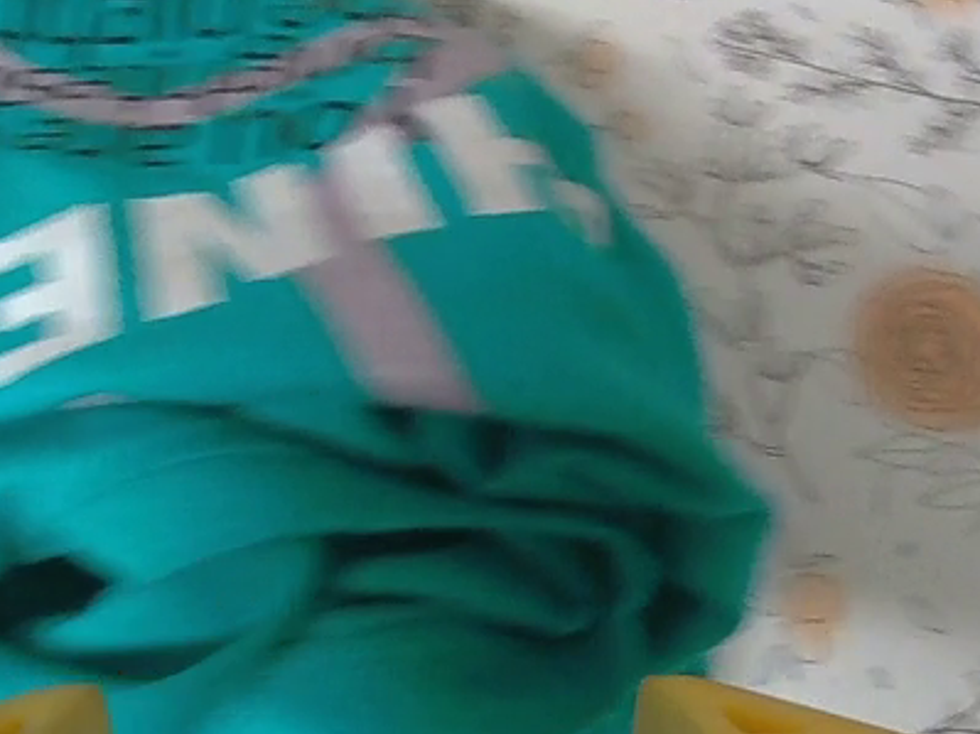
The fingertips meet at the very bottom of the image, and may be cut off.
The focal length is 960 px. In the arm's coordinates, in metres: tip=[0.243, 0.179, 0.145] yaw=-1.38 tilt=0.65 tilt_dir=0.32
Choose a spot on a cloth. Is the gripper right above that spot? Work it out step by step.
Cloth: at (187, 337)
Going straight down, the gripper lands at: (406, 664)
Error right in the image: about -0.031 m
Error up in the image: about 0.050 m
Image right, in the arm's axes = (cos(yaw), sin(yaw)) = (cos(-1.38), sin(-1.38)) = (0.190, -0.982)
Image up, in the arm's axes = (-sin(yaw), cos(yaw)) = (0.982, 0.190)
Move = error right * image right + error up * image up = -0.031 * (0.190, -0.982) + 0.050 * (0.982, 0.190) = (0.043, 0.040) m
New position = tip + move = (0.243, 0.179) + (0.043, 0.040) = (0.286, 0.219) m
Distance to move = sqrt(0.043^2 + 0.040^2) = 0.059 m
Lined up (within 0.02 m)? 0.059 >= 0.02, so no
